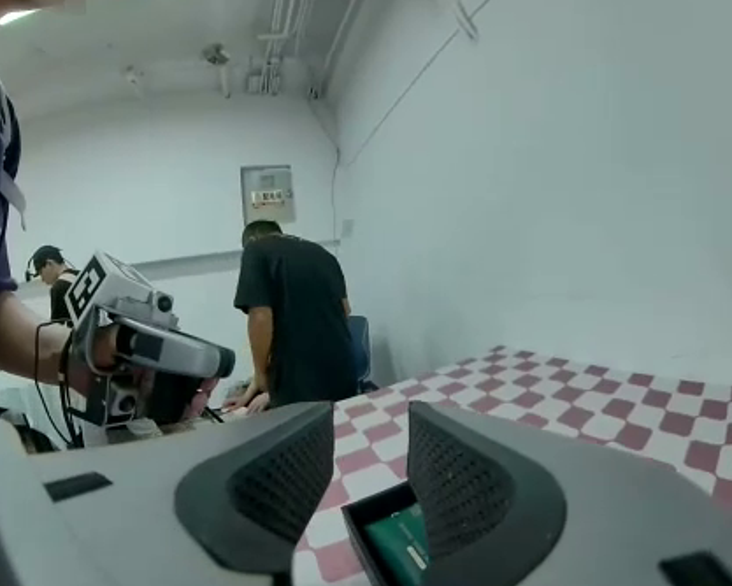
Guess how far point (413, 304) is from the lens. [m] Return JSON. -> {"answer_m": 1.61}
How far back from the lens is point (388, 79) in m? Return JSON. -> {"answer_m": 1.33}
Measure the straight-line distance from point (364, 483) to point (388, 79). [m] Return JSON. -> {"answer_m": 1.89}
